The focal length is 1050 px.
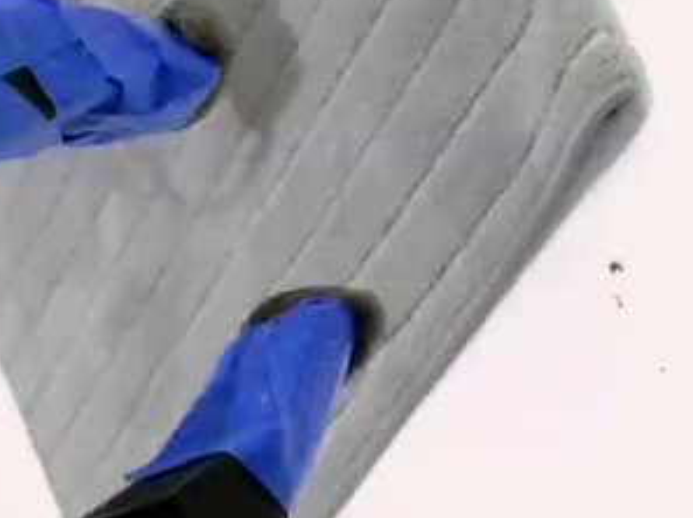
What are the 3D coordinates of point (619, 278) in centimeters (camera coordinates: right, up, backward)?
(6.5, -0.5, -24.9)

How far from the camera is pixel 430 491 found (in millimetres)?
288

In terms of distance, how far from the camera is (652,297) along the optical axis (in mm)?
243

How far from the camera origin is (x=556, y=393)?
26.1cm

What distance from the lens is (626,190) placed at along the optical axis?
0.247 meters

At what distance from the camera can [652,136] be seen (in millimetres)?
243

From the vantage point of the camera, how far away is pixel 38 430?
0.420 m

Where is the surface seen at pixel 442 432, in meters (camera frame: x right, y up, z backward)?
(0.026, -0.047, -0.286)

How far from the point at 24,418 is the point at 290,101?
7.46 inches

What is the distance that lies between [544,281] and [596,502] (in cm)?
5.5

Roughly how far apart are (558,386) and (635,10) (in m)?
0.094

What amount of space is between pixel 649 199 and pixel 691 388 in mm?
44

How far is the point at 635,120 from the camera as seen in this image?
0.806 ft

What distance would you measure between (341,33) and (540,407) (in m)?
0.120

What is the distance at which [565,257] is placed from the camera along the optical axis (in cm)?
25.9

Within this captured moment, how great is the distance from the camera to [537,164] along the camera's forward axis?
26.1 cm

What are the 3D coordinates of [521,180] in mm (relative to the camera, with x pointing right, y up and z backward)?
(44, 20, -265)

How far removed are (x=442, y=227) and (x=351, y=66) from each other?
0.056 m
